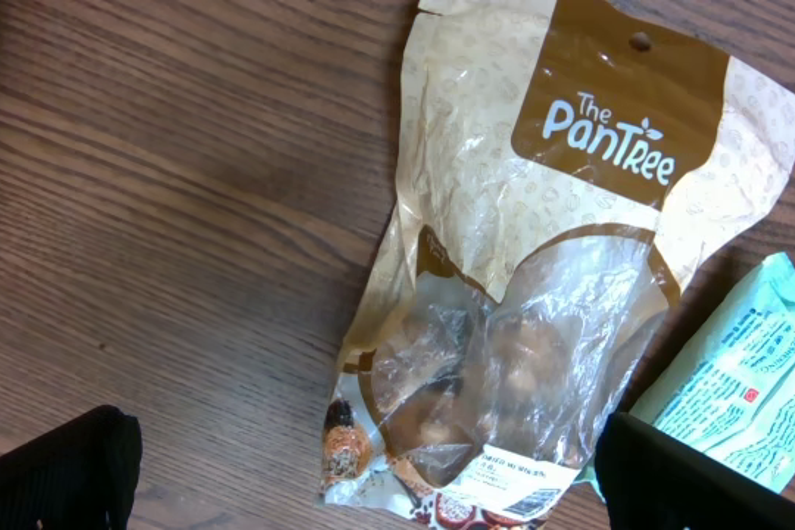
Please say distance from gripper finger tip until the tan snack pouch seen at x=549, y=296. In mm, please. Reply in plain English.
109 mm from the fingertips.

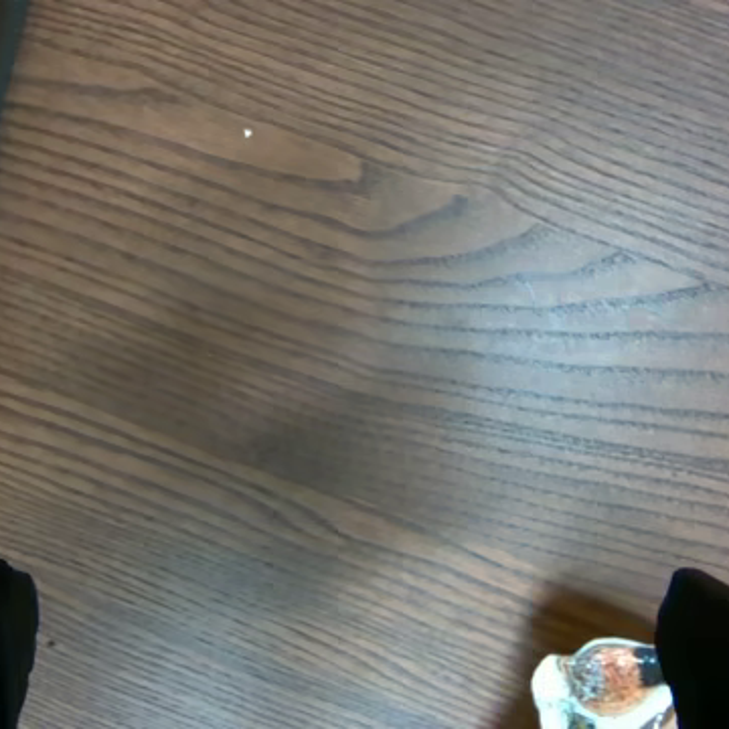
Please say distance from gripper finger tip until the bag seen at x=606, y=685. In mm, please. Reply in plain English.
197 mm from the fingertips.

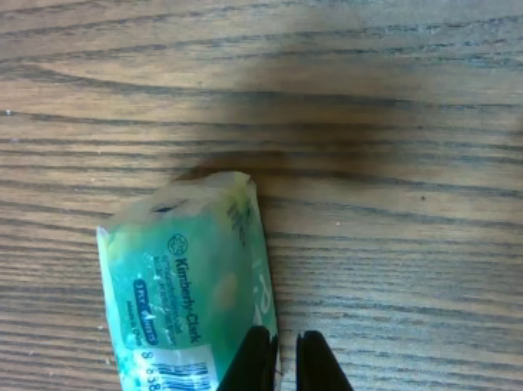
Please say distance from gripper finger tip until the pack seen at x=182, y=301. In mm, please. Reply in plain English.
26 mm from the fingertips.

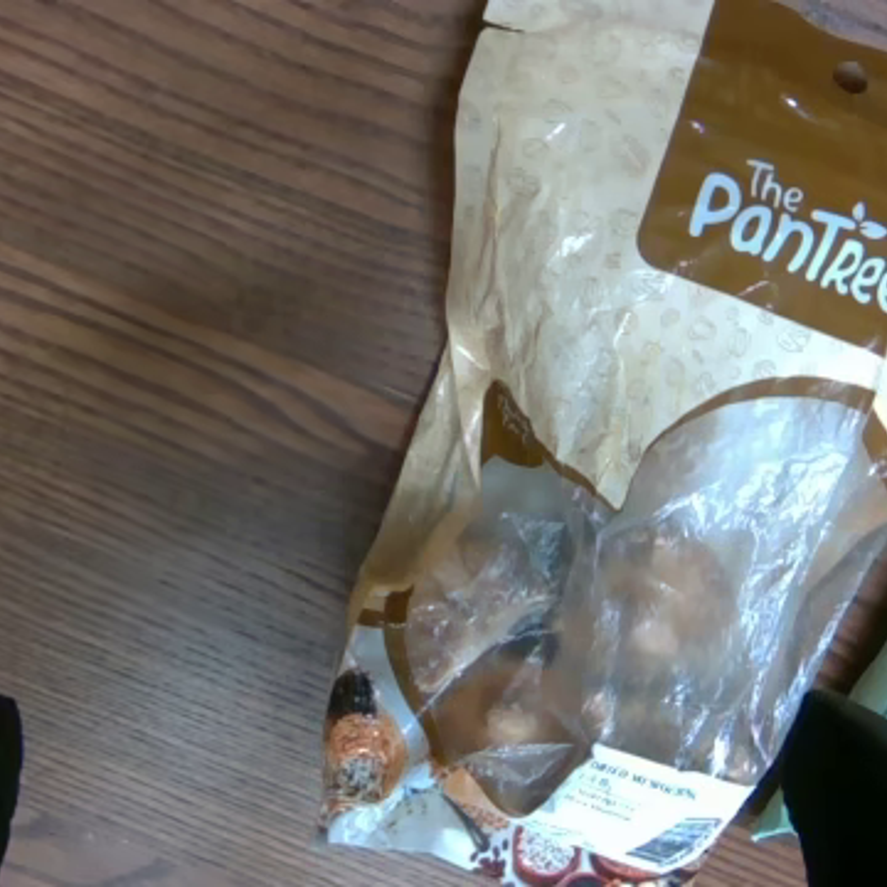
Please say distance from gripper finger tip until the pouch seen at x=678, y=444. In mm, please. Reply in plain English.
105 mm from the fingertips.

